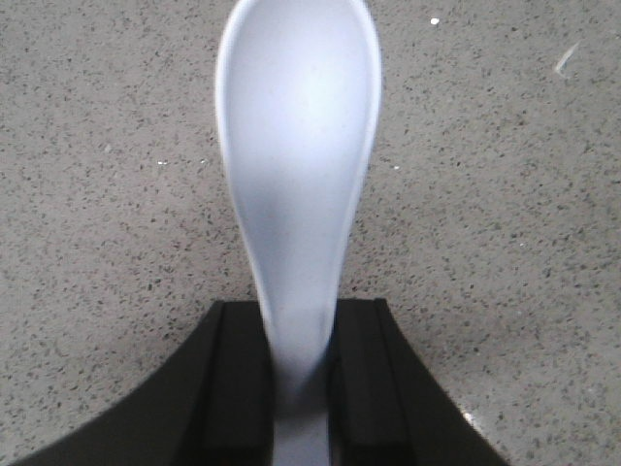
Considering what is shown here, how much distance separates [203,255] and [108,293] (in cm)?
5.6

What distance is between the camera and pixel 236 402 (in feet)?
0.262

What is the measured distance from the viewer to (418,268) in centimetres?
26.9

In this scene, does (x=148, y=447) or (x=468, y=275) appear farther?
(x=468, y=275)

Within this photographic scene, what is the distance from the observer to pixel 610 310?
0.258 meters

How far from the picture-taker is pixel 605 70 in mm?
299

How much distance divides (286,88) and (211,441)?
2.88 inches

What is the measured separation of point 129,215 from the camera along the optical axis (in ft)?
0.934

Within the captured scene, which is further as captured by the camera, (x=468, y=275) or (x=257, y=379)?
(x=468, y=275)

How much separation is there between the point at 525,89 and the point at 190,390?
291 millimetres

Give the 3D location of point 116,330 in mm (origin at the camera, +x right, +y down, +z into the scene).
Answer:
(-100, 64, 266)

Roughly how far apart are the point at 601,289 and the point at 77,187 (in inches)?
11.93

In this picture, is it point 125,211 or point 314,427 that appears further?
point 125,211

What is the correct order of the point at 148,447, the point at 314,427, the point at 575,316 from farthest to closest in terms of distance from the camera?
the point at 575,316
the point at 314,427
the point at 148,447

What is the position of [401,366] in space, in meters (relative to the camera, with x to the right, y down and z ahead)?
(0.018, 0.027, 0.086)

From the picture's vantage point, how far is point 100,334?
10.45 inches

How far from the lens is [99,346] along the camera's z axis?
0.866 feet

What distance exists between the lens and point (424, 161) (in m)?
0.287

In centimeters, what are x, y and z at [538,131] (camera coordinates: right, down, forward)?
(14.3, -4.9, 28.9)

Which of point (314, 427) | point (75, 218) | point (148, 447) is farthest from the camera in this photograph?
point (75, 218)

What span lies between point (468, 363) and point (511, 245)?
2.76 inches

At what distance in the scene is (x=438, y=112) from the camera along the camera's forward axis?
296 mm

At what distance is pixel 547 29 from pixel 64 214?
321 millimetres
